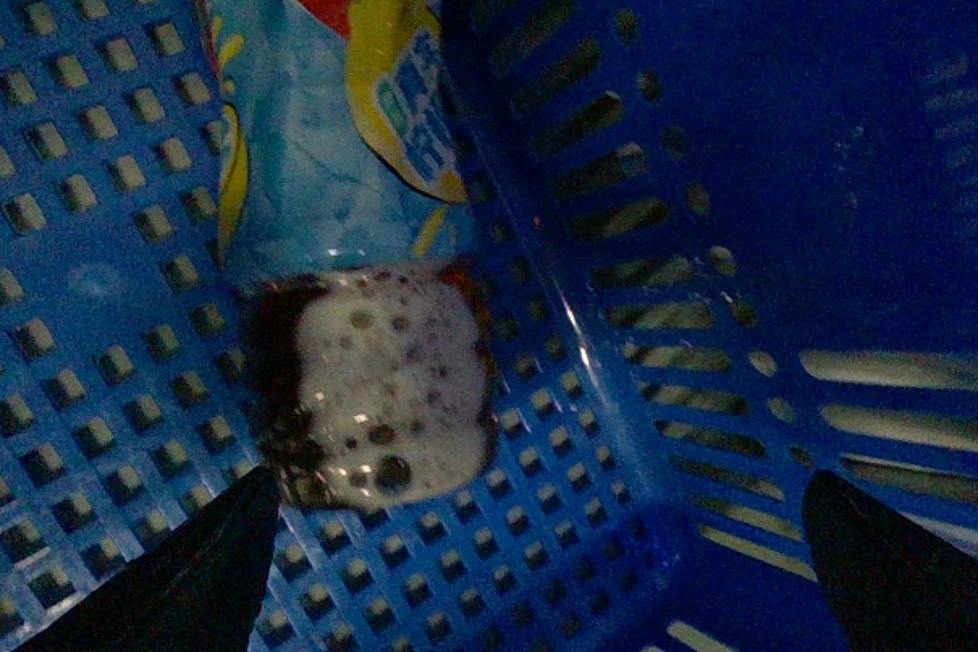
how far up or down should you move the gripper, in its own frame, to line up on the drink at (x=362, y=261)? No need to be exact. Tell me briefly.
Answer:
About 2 centimetres up.
how far up or down should you move the gripper, in its own frame, to line up on the basket at (x=692, y=164)? No need to be exact. Tell me briefly.
Answer:
About 3 centimetres up.
Forward gap along the gripper's pointing direction between gripper tips and the basket at (x=692, y=164)? No need to be exact. Tell me briefly.
Answer:
About 8 centimetres along the axis.
Measure the sideways offset of the basket at (x=692, y=164) from the jaws. No need to be exact. Tell me briefly.
Answer:
Should be 4 centimetres right.
For the drink at (x=362, y=261), what's the left/right correction for the gripper? No need to be exact. Tell me briefly.
Answer:
Looks like 3 centimetres left.
Give the depth of the drink at (x=362, y=261) relative to the camera. No need to be exact. Tell me briefly.
Answer:
I'd say 14 centimetres.
